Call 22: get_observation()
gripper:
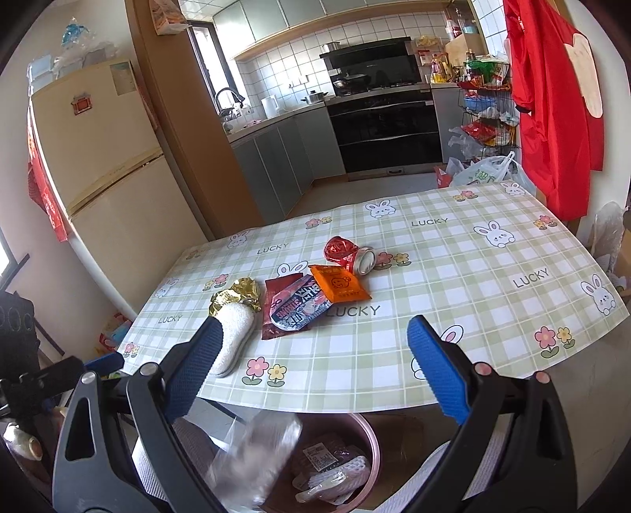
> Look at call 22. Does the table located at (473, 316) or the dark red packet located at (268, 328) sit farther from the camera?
the dark red packet
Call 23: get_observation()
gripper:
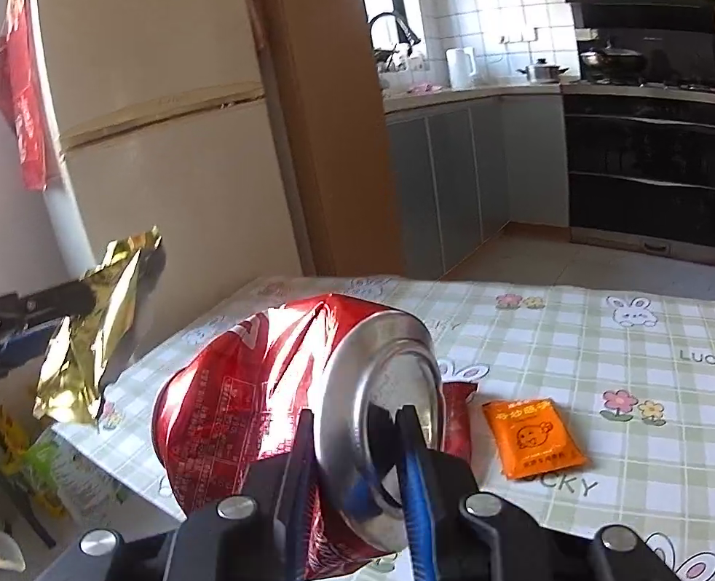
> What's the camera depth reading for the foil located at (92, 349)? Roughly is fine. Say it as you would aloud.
twenty centimetres
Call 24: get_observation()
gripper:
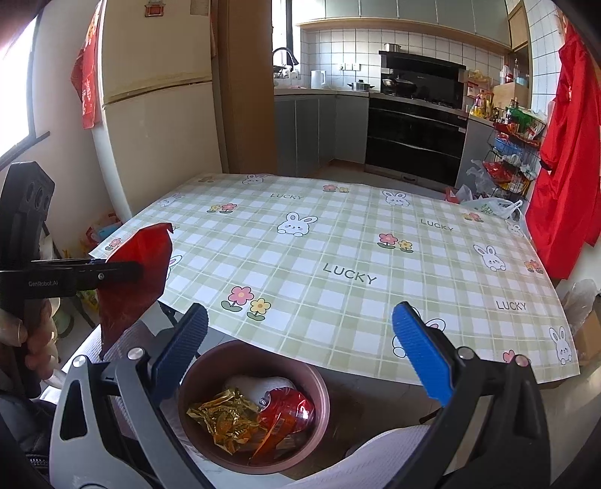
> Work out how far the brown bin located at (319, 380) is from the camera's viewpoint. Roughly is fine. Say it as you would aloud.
thirty-four centimetres
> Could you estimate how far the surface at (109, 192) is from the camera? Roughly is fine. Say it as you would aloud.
eighty-four centimetres
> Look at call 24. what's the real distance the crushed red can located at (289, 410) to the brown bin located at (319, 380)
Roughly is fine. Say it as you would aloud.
nine centimetres
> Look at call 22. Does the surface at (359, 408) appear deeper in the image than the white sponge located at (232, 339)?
no
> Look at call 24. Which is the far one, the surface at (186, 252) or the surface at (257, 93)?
the surface at (257, 93)
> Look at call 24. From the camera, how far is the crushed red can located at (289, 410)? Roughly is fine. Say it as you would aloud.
thirty-five centimetres
